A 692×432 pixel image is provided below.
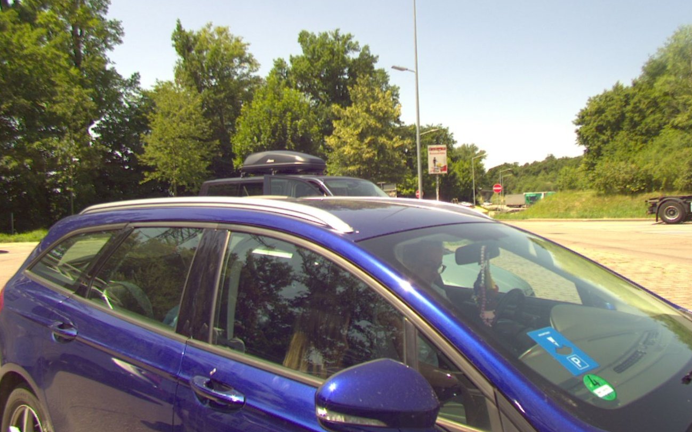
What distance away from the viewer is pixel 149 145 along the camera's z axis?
3117 cm

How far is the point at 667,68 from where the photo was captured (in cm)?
4222

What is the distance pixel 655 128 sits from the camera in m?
44.5

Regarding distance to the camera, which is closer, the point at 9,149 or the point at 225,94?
the point at 9,149

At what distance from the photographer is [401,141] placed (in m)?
24.0

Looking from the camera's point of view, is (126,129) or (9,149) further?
(126,129)

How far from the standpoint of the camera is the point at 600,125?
46.7 meters

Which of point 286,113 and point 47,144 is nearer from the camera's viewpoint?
point 47,144

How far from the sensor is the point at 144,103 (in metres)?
41.5

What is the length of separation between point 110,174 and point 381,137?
74.3ft

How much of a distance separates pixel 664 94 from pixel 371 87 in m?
35.4

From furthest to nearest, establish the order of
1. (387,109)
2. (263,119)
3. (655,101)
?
(655,101) > (263,119) > (387,109)

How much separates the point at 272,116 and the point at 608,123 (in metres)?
30.1

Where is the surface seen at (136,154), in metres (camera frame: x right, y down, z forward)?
(-14.75, -4.20, 37.01)

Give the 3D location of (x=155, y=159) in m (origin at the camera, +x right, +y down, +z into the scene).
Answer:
(-10.98, -3.18, 30.43)

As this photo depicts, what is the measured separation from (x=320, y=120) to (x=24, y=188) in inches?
1698

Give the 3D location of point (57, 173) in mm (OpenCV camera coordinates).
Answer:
(-15552, -2218, 28315)

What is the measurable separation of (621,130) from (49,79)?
1736 inches

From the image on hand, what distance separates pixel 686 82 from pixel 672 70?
2.10 m

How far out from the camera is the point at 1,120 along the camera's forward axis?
27.5 metres

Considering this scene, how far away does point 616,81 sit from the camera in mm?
48113

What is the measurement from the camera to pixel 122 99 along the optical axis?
41010 millimetres

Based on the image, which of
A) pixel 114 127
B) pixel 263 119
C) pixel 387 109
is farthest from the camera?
pixel 114 127
